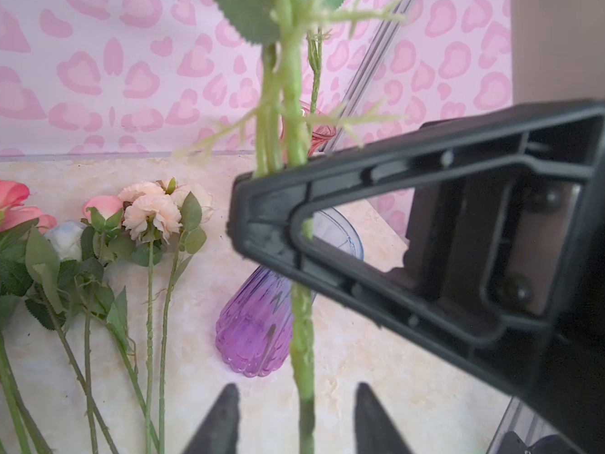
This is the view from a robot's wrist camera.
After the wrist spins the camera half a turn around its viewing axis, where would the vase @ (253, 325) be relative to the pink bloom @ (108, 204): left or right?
left
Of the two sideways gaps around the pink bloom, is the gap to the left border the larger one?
no
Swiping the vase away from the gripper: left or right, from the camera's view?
left
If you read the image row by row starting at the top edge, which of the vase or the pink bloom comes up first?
the pink bloom
